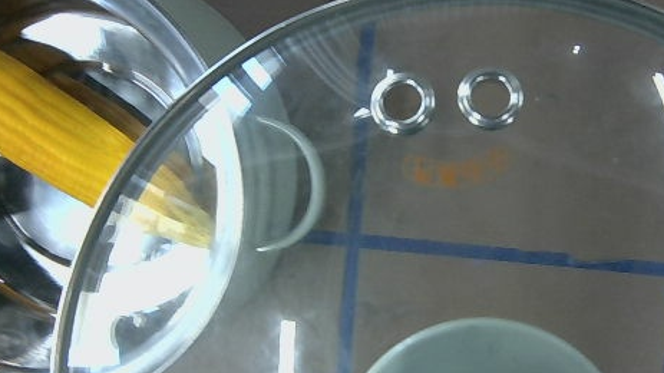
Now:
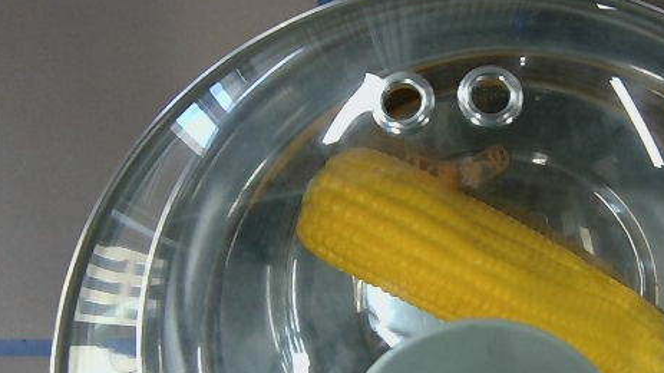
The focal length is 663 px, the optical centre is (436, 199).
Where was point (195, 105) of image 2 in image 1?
out of view
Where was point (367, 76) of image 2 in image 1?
out of view
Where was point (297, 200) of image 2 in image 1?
out of view
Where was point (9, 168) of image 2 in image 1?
out of view
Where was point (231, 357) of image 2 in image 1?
out of view
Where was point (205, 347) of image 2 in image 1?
out of view
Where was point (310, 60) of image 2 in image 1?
out of view
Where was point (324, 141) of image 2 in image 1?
out of view
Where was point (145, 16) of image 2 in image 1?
out of view
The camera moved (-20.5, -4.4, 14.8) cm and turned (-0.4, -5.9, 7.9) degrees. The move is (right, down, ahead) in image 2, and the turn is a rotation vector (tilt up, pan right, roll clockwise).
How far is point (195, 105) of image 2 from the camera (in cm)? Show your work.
Same point in image 1: out of view, so can't triangulate
Depth by eye ≈ 19.8 cm
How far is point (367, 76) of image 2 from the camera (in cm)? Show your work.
Same point in image 1: out of view, so can't triangulate
Depth by eye ≈ 21.8 cm
